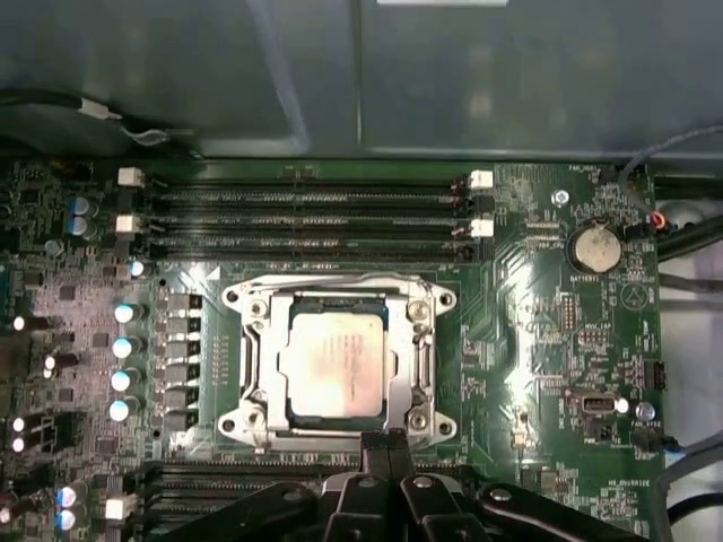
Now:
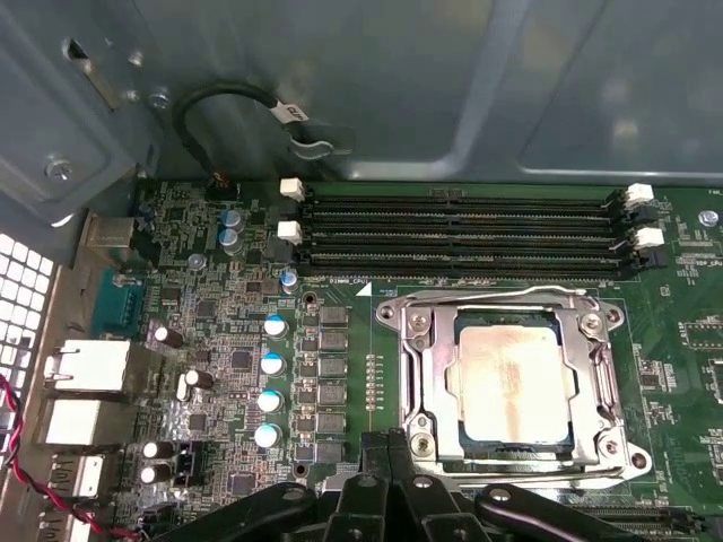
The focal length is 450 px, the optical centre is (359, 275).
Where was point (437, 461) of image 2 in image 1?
[267, 430]
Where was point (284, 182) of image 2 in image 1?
[120, 173]
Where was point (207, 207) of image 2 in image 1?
[61, 188]
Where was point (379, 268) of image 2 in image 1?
[226, 253]
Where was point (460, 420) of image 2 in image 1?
[288, 397]
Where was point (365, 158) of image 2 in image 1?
[213, 136]
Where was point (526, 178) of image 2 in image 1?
[381, 155]
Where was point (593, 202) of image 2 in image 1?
[442, 183]
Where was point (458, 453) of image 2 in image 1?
[283, 424]
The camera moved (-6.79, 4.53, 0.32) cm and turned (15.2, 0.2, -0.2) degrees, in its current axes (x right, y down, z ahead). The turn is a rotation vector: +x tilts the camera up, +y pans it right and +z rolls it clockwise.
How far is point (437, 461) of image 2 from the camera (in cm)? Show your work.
In image 1: (267, 430)
Lens distortion: small
With the camera's turn undone = (267, 430) rotated by (-15.2, -0.2, 0.2) degrees = (251, 581)
Parallax in x = 251 - 437 = -186 px
Pixels from centre = 251 - 359 = -108 px
Depth = (focal length * move right - pixels from centre * move ahead) / parallax = (450 * (-6.79) - (-108) * 0.32) / (-186) = (-3055.5 - (-34.56)) / (-186) = -3020.94 / (-186) = 16.2 cm
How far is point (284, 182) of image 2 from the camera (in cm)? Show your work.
In image 1: (120, 173)
Lens distortion: small
With the camera's turn undone = (120, 173) rotated by (-15.2, -0.2, 0.2) degrees = (124, 293)
Parallax in x = 124 - 284 = -160 px
Pixels from centre = 124 - 359 = -235 px
Depth = (focal length * move right - pixels from centre * move ahead) / parallax = (450 * (-6.79) - (-235) * 0.32) / (-160) = (-3055.5 - (-75.2)) / (-160) = -2980.3 / (-160) = 18.6 cm
